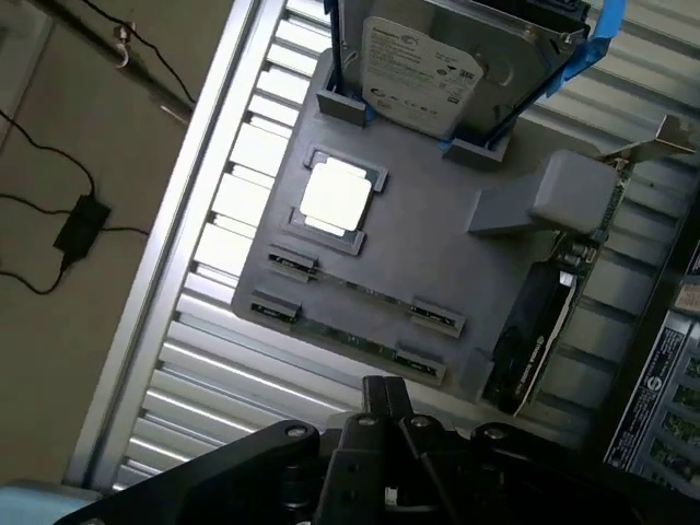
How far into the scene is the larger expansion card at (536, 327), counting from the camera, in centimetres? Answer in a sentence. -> The estimated depth of the larger expansion card at (536, 327) from the camera is 24.4 cm.
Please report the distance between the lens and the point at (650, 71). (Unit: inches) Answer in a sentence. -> The depth of the point at (650, 71) is 12.3 in.
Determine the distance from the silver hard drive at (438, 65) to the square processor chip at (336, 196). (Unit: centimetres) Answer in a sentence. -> Going straight from the silver hard drive at (438, 65) to the square processor chip at (336, 196) covers 11.5 cm.
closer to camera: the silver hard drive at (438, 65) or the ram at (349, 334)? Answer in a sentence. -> The nearer to the camera, of the silver hard drive at (438, 65) and the ram at (349, 334), is the silver hard drive.
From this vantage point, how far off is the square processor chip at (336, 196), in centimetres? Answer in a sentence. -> The camera is separated from the square processor chip at (336, 196) by 29.8 cm.
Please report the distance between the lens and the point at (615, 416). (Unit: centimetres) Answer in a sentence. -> The point at (615, 416) lies at roughly 30.6 cm from the camera.
